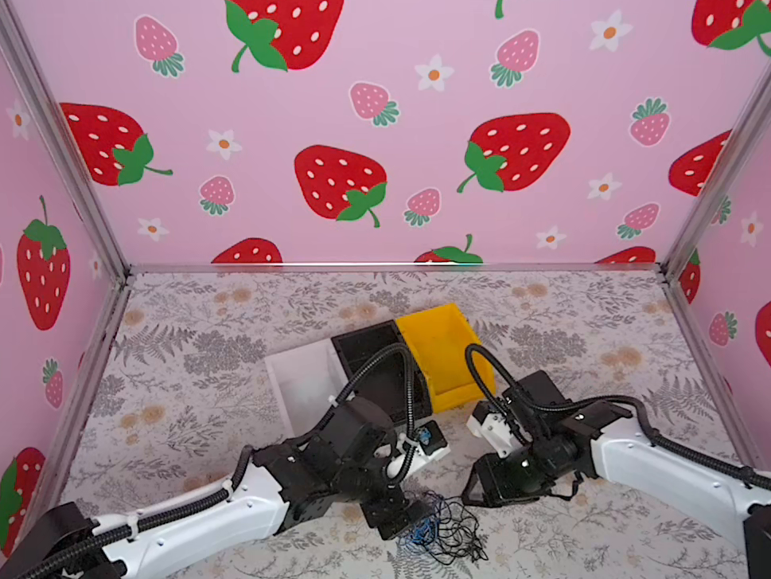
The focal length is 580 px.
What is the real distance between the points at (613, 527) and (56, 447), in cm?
93.8
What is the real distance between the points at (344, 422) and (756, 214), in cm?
86.1
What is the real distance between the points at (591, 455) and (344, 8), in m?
0.720
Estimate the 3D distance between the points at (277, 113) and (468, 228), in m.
0.449
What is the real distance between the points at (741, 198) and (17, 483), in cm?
135.0
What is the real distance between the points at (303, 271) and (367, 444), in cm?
64.5
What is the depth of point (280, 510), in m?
0.563
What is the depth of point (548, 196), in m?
1.143
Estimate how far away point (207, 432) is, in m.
0.992
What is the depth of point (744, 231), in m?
1.045
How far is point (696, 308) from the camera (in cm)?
120.6
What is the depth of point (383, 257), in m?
1.258
